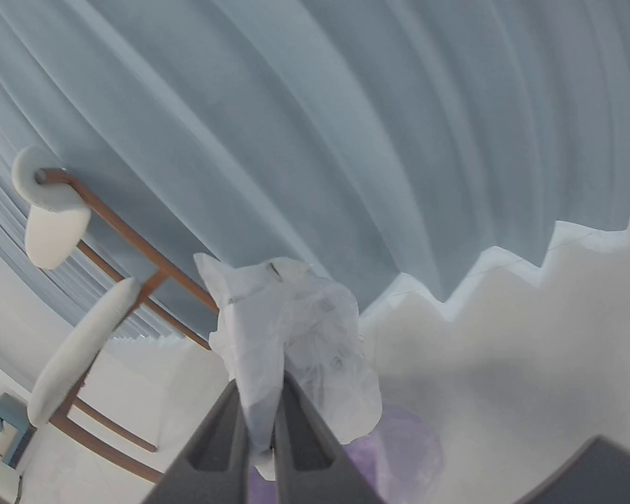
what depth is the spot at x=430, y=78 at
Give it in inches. I'd estimate 11.5 inches.
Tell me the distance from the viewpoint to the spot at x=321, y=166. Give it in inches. The camera is 16.6 inches from the spot at x=321, y=166.
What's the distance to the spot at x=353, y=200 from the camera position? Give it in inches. 18.4 inches.
